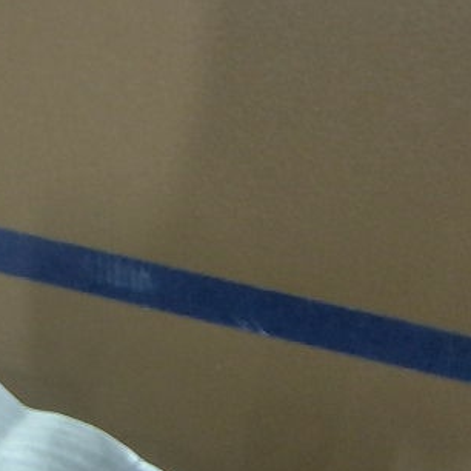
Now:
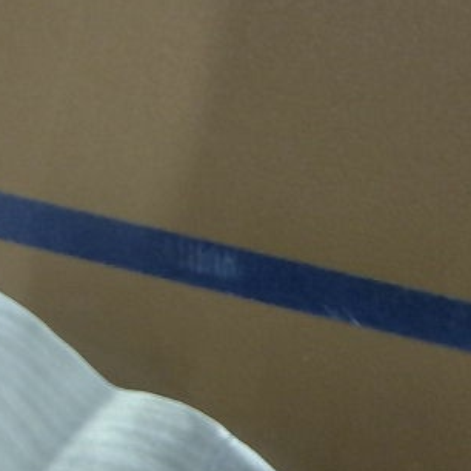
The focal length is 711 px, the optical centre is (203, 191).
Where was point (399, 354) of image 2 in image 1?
[303, 365]
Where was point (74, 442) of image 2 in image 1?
out of view
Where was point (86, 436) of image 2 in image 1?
[1, 454]
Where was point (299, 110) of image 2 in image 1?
[203, 134]
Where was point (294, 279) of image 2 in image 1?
[203, 295]
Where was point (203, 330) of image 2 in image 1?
[118, 345]
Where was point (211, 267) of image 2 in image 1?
[124, 285]
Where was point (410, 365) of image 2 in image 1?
[314, 375]
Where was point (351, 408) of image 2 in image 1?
[260, 417]
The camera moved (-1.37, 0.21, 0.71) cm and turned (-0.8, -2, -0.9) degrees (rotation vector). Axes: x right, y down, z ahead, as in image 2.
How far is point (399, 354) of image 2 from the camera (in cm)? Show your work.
Match in image 1: (303, 365)
Lens distortion: small
With the camera's turn undone = (303, 365) rotated by (0.8, 2, 0.9) degrees = (325, 357)
Parallax in x = 325 - 399 = -74 px
Pixels from centre = 325 - 203 = 122 px
Depth = (focal length * move right - pixels from centre * move ahead) / parallax = (711 * (-1.37) - 122 * 0.71) / (-74) = (-974.07 - 86.62) / (-74) = -1060.69 / (-74) = 14.3 cm
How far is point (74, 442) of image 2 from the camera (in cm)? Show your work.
Match in image 1: out of view, so can't triangulate
Depth by eye: about 15.3 cm
